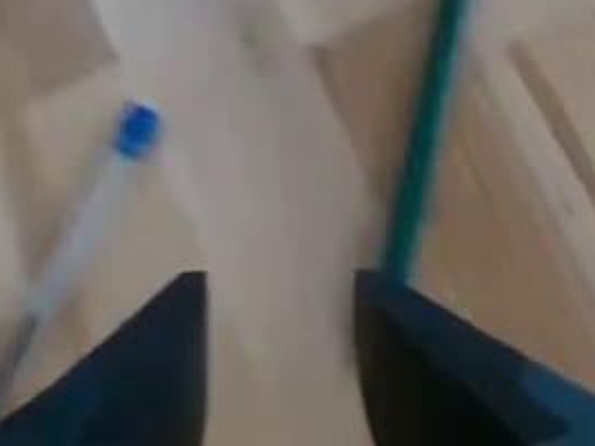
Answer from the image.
Query: Work out how far the teal pen at (442, 43) is from the camera's viewpoint.
[A] 27 centimeters
[B] 18 centimeters
Result: B
Query: Tell me how far into the scene the blue pen at (47, 276) sits, measured from the camera.
[A] 18 centimeters
[B] 37 centimeters
[C] 9 centimeters
[D] 77 centimeters
Result: A
Query: Please verify whether the lens is less than 40 centimeters from pixel (298, 149).
[A] Yes
[B] No
Result: A
Query: Quick one: depth of pixel (132, 169)?
[A] 18 centimeters
[B] 8 centimeters
Result: A
Query: how about pixel (61, 61), is it farther than 42 centimeters from the camera
[A] Yes
[B] No
Result: B
